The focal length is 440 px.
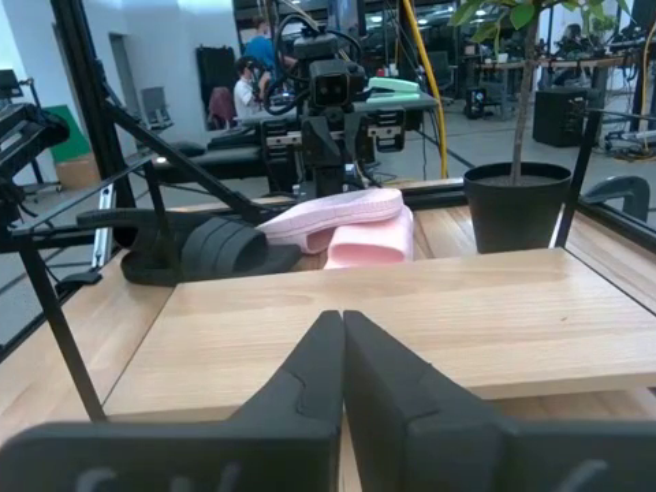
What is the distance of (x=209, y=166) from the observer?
1147mm

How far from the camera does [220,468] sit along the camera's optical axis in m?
0.035

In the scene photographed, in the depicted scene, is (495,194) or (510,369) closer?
(510,369)

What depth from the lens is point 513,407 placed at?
32.2cm

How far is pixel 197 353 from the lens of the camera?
1.132ft

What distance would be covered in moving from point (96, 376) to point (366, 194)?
36.9 cm

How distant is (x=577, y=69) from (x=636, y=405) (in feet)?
17.205

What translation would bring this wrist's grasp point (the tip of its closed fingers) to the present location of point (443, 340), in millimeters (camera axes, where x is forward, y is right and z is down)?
(222, 80, 50)

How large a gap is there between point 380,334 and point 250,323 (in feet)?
0.995

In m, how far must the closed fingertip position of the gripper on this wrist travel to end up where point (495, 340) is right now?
0.250

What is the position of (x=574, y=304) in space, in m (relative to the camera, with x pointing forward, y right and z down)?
(0.362, 0.195, 0.046)

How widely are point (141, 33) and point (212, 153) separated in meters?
4.063

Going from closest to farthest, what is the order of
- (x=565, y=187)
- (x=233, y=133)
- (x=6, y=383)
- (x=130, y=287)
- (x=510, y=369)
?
(x=510, y=369)
(x=6, y=383)
(x=565, y=187)
(x=130, y=287)
(x=233, y=133)

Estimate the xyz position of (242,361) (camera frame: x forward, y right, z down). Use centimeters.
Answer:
(32.9, -6.4, 8.6)

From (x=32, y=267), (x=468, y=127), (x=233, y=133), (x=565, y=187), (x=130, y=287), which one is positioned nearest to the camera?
(x=32, y=267)

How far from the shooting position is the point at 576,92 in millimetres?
4413

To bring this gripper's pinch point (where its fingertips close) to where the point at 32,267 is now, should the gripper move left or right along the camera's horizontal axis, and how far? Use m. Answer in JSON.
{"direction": "left", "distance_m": 0.169}

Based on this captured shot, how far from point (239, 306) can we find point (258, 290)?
0.032m

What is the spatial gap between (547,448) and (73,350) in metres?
0.284

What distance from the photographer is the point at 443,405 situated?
0.205ft

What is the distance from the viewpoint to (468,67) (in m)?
5.207

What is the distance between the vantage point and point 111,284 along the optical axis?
60.1cm

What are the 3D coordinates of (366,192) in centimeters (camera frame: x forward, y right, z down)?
(58.4, 5.0, -7.0)

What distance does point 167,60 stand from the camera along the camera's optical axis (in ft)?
14.818

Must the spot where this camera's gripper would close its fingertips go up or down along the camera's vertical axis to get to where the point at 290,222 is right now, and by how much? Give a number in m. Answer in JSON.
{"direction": "up", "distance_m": 0.052}

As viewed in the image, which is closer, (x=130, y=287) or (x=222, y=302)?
(x=222, y=302)
